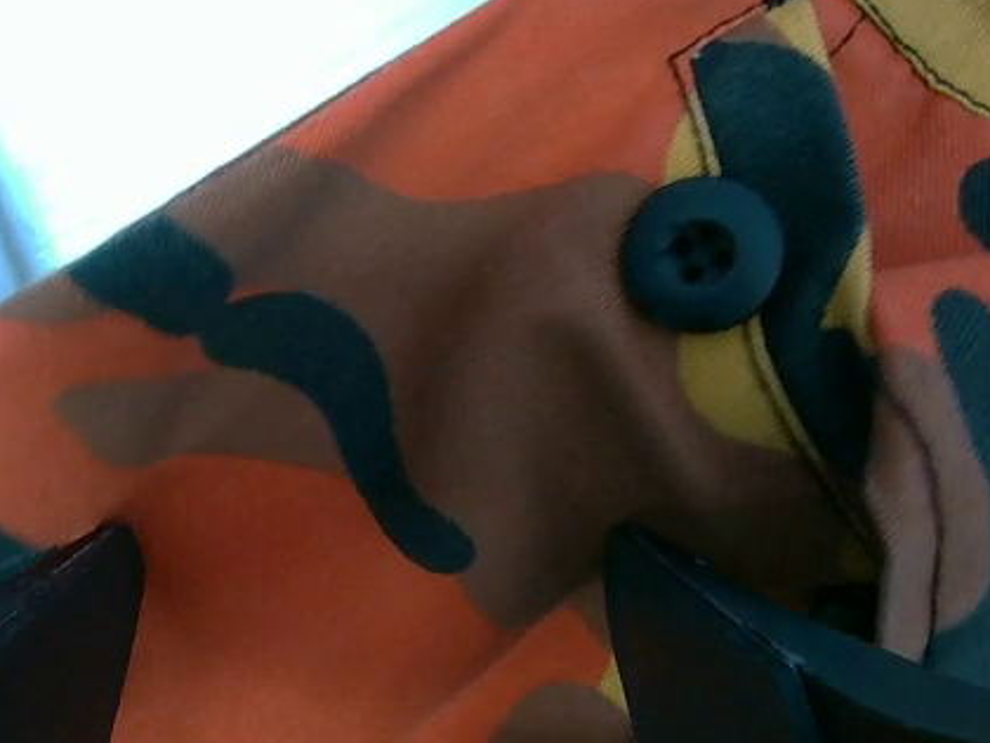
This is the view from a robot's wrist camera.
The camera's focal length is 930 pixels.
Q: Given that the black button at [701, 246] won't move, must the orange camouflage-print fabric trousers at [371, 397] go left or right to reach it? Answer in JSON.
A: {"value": "right"}
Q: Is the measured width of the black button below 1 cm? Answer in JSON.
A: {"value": false}
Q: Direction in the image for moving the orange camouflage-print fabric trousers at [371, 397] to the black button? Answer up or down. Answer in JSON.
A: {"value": "up"}
